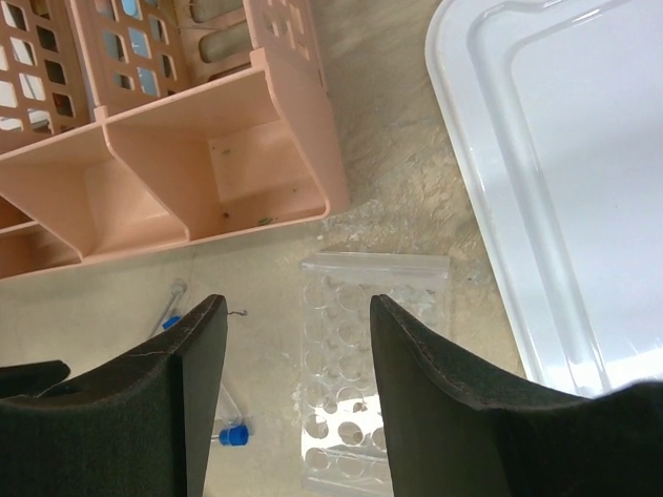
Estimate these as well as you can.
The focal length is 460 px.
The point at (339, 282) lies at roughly 26.4 centimetres from the camera.
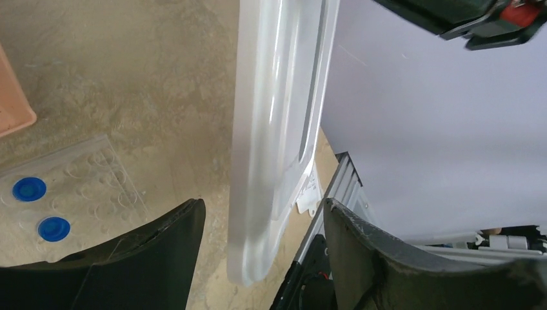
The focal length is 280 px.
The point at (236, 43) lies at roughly 39.1 centimetres from the camera.
